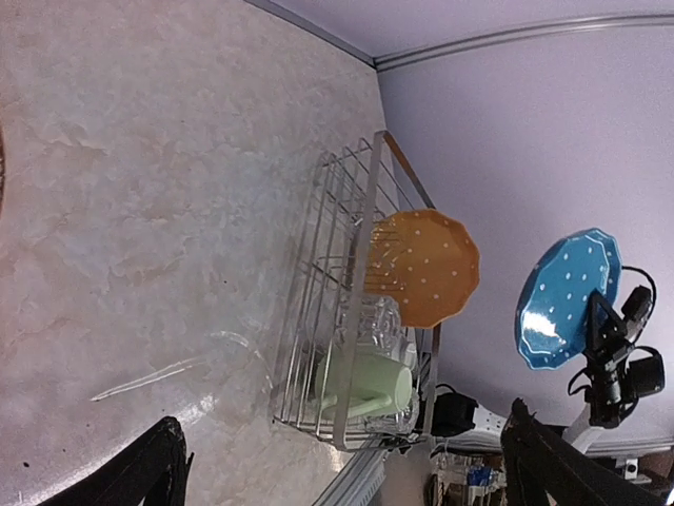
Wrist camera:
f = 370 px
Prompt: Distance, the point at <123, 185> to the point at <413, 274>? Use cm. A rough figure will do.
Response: Roughly 42 centimeters.

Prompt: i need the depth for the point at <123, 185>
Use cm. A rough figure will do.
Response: Depth: 27 centimeters.

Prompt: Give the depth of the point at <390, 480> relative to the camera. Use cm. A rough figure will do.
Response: I'd estimate 67 centimeters.

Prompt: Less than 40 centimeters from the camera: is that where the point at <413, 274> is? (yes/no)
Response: No.

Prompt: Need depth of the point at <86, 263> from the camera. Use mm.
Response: Estimated at 241 millimeters.

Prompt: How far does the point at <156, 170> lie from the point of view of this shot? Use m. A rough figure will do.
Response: 0.30 meters, roughly.

